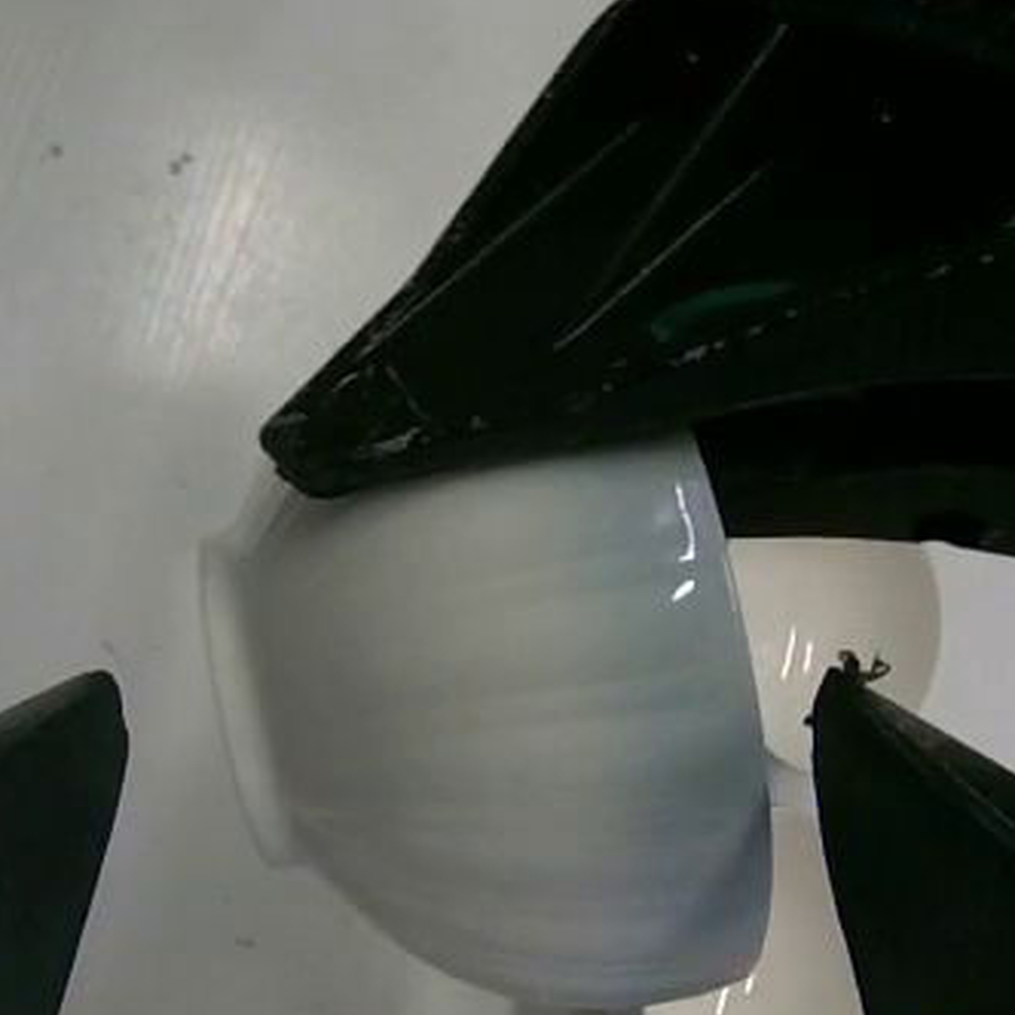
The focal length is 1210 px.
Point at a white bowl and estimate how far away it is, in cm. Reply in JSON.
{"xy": [490, 701], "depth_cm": 14.2}
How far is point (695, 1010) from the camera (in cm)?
45.5
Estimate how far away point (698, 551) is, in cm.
14.1
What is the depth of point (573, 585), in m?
0.140
